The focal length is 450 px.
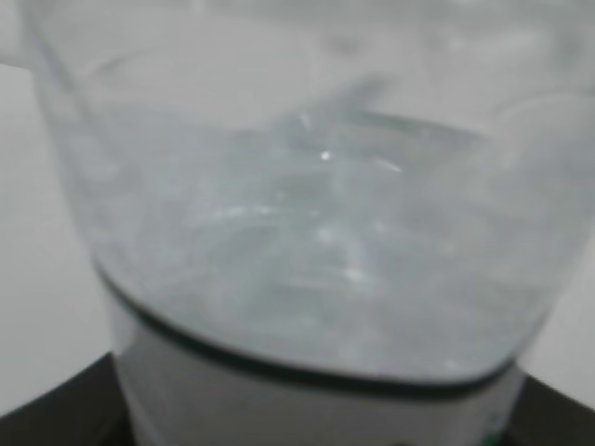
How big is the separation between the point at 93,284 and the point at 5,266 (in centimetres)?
6.0

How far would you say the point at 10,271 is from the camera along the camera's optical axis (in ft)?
0.92

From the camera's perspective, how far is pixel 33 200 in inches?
13.16

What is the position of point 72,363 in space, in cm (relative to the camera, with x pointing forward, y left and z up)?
(23.4, 11.5, -8.0)

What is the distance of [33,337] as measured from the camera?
24.5 centimetres

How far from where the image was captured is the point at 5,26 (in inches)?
18.82

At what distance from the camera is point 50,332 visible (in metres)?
0.25

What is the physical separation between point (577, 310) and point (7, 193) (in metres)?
0.39

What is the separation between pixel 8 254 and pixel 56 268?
0.04 metres

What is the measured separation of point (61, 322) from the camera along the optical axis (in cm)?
25.2

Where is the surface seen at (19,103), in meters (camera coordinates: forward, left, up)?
(0.450, 0.273, 0.101)

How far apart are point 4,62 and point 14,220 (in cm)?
29.5

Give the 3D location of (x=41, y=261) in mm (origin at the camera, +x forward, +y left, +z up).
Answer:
(288, 161, -34)

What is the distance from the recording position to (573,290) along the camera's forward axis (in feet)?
0.95

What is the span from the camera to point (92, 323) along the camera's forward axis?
0.25m

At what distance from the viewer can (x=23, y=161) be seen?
0.37 meters

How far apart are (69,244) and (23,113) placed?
0.21 meters
